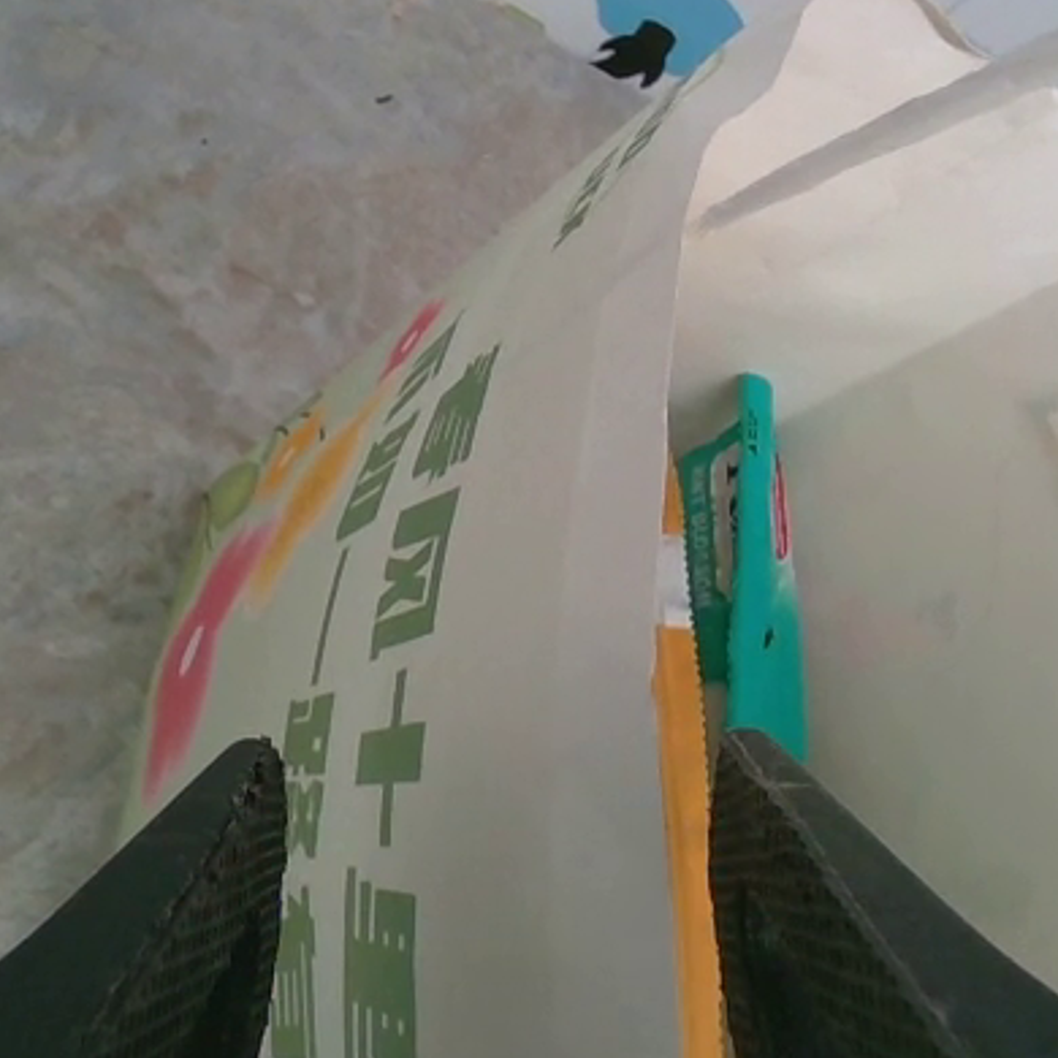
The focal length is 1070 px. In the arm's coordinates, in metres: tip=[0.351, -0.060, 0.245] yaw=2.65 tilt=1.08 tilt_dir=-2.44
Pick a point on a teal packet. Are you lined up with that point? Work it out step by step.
Teal packet: at (733, 478)
Where the gripper would land if lowered vertically: (500, 789)
Gap right in the picture ≈ 0.132 m
Gap up in the picture ≈ 0.097 m
Picture right, in the arm's axes = (cos(yaw), sin(yaw)) = (cos(2.65), sin(2.65)) = (-0.882, 0.472)
Picture up, in the arm's axes = (-sin(yaw), cos(yaw)) = (-0.472, -0.882)
Move = gap right · picture right + gap up · picture up = 0.132 · (-0.882, 0.472) + 0.097 · (-0.472, -0.882) = (-0.162, -0.023) m
Target = tip + move = (0.351, -0.060) + (-0.162, -0.023) = (0.189, -0.083) m
Distance to move = √((-0.162)² + (-0.023)²) = 0.164 m
Lined up (within 0.02 m)? 0.164 ≥ 0.02, so no
